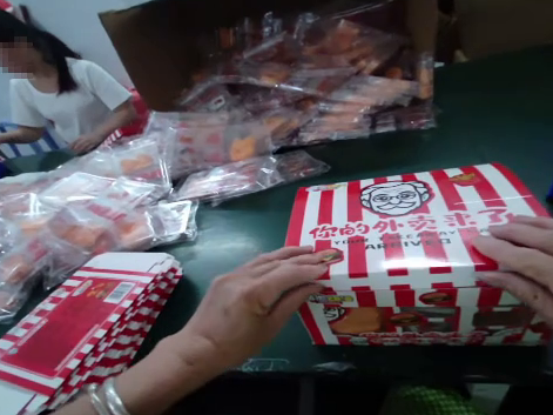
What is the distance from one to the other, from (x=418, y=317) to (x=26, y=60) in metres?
1.589

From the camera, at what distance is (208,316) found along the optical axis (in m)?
0.237

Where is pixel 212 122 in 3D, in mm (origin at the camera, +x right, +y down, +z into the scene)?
(-150, -256, 884)

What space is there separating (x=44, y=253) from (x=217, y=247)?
293 millimetres

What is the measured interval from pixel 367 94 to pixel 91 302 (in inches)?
29.21

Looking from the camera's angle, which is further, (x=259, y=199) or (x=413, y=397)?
(x=259, y=199)

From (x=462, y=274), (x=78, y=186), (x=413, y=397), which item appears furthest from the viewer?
(x=78, y=186)

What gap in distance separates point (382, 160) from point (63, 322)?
2.558 feet

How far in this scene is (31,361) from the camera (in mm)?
374

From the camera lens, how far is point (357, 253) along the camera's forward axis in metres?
0.299

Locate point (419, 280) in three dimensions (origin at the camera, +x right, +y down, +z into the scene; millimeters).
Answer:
(103, 71, 267)

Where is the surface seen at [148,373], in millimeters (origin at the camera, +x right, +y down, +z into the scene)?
(-87, 149, 231)

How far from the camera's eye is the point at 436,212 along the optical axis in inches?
12.79

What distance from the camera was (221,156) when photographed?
2.652 ft

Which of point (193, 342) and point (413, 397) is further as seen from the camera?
point (413, 397)

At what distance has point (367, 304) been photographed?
11.44 inches

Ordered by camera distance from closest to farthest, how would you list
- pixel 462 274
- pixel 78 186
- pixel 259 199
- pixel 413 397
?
pixel 462 274
pixel 413 397
pixel 259 199
pixel 78 186

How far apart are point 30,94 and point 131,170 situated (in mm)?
983

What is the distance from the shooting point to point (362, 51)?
94.4cm

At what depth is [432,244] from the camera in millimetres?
288

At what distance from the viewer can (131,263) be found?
0.507 meters

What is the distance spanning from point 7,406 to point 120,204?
43.9cm

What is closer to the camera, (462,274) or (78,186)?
(462,274)
